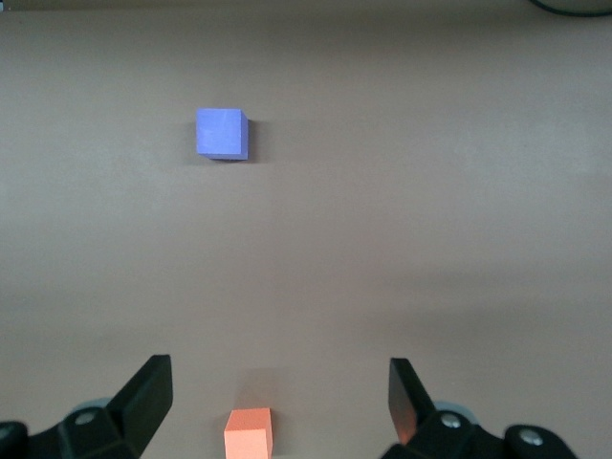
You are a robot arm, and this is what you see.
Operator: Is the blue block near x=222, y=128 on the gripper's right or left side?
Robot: That's left.
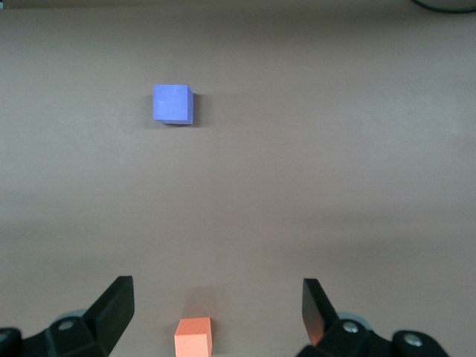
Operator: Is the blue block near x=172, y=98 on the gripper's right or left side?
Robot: That's left.
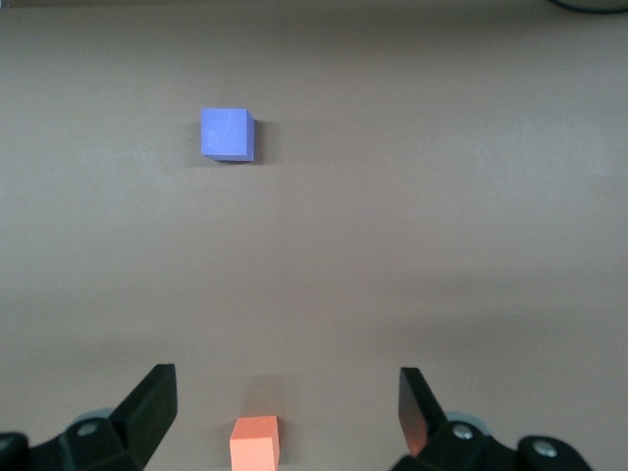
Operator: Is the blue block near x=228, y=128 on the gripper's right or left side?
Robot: That's left.
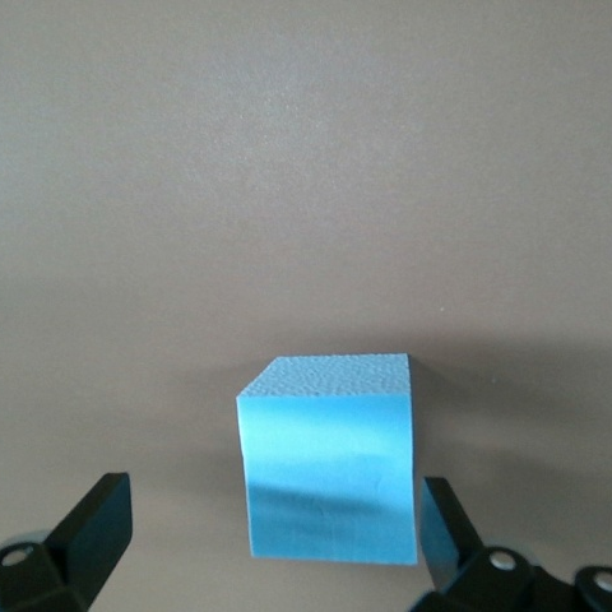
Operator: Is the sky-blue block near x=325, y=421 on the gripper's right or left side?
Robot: That's right.
